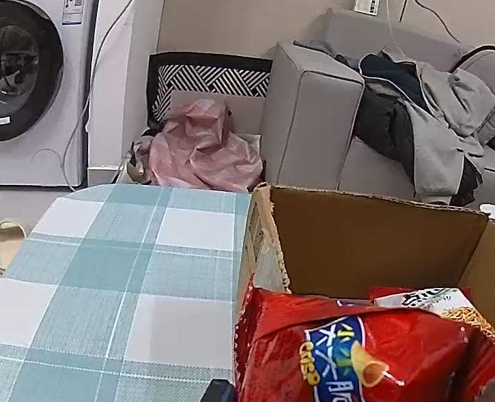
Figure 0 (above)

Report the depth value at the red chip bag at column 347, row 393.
3.3 in.
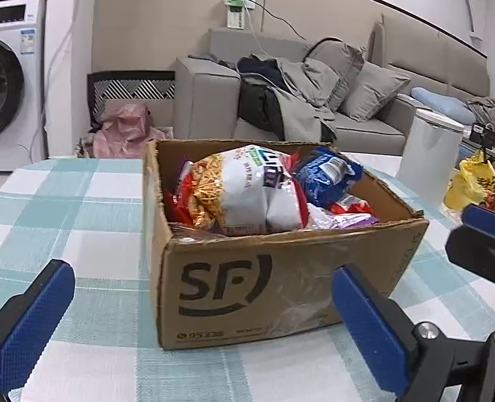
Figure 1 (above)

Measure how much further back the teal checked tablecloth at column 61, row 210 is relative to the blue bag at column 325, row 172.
3.4 in.
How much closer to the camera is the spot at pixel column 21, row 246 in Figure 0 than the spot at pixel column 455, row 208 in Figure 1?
16.8 in.
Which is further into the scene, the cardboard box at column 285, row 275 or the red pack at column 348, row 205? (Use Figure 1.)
The red pack.
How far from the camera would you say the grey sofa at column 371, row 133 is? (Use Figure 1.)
73.9 in.
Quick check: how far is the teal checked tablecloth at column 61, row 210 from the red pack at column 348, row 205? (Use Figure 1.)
16.2 in.
